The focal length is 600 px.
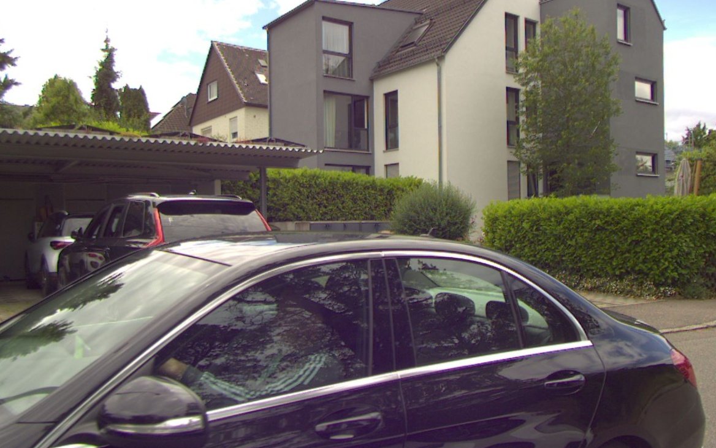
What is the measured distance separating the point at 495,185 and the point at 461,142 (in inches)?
97.1

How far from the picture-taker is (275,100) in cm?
2655

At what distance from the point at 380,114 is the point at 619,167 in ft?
31.6

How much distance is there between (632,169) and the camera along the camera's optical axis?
81.9 ft

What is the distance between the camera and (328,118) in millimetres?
28544

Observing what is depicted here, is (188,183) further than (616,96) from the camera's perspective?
No

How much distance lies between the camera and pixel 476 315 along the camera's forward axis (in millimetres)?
3168

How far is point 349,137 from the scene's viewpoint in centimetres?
2538

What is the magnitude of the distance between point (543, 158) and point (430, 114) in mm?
4401

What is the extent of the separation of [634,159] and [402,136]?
10.3 meters

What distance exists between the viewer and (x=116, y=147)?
41.8 ft

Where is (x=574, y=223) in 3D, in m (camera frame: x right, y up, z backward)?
(4.57, 0.02, -13.11)

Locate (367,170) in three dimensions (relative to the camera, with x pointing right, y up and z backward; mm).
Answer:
(385, 2169, -25928)

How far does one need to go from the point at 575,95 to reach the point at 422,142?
5.59 m

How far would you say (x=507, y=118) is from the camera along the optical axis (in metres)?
25.2

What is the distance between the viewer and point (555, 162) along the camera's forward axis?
21.3m

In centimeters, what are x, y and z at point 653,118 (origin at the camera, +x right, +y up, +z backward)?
(1231, 421, -2611)

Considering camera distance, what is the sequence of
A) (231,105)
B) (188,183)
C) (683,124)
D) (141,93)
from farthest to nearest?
1. (683,124)
2. (141,93)
3. (231,105)
4. (188,183)

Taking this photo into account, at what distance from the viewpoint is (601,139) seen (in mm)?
23960

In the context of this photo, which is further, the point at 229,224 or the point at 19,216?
the point at 19,216

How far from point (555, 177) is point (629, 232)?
37.3ft

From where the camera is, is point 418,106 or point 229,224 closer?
point 229,224

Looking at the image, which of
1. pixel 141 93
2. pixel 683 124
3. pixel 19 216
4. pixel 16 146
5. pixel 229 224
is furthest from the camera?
pixel 683 124
